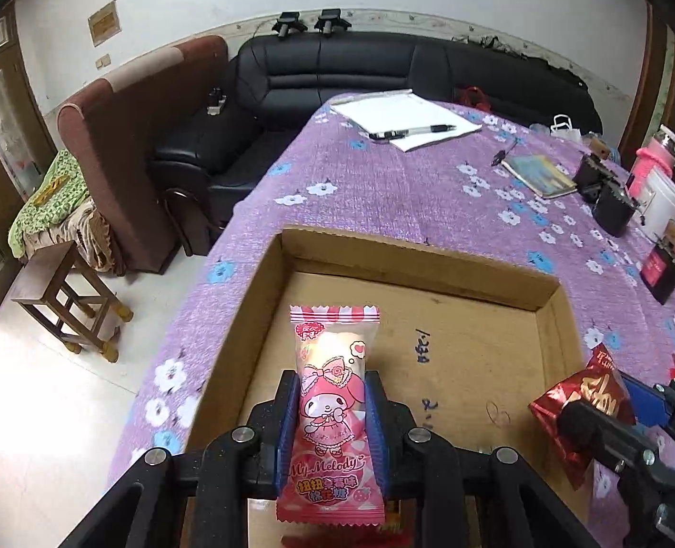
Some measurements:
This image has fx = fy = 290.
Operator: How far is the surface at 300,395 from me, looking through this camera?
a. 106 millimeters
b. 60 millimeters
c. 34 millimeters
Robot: a.
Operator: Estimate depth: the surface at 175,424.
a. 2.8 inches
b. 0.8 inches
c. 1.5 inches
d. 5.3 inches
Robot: d.
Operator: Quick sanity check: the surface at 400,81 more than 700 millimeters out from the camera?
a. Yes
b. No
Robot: a.
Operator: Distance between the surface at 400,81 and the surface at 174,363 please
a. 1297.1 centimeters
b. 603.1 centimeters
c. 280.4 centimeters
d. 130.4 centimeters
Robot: d.
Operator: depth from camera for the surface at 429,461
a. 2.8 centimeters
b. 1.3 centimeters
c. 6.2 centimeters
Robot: c.
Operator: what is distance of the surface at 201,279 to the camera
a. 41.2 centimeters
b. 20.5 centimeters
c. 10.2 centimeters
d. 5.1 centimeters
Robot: b.
